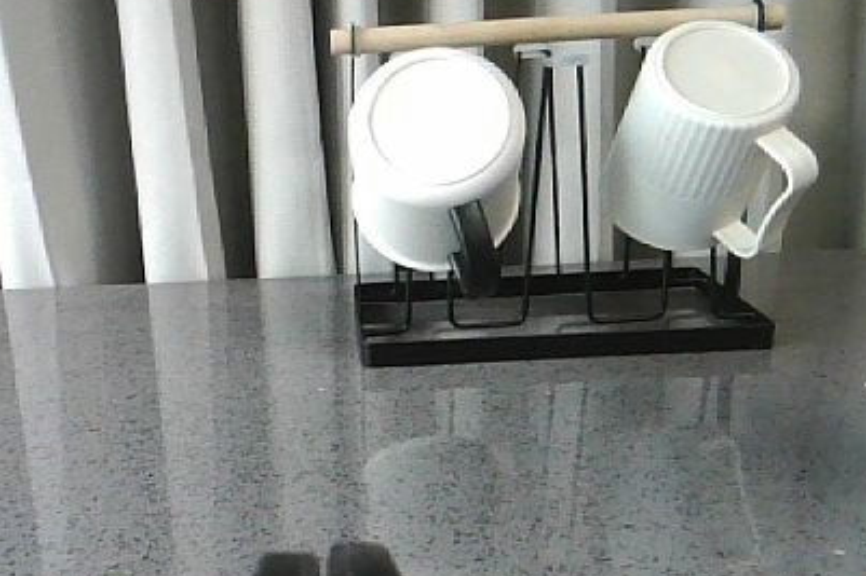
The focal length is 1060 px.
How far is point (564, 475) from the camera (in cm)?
43.7
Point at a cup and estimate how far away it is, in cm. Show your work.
Pixel: (715, 96)
Edge pixels: (678, 251), (762, 36)
Span in the image = sqrt((762 - 678)^2 + (251 - 36)^2) = 231 px
Real span: about 11.4 cm
Distance = focal length * real span / span in the image = 1060 * 11.4 / 231 = 52.3 cm
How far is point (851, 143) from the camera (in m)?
0.762
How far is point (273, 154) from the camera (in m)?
0.736
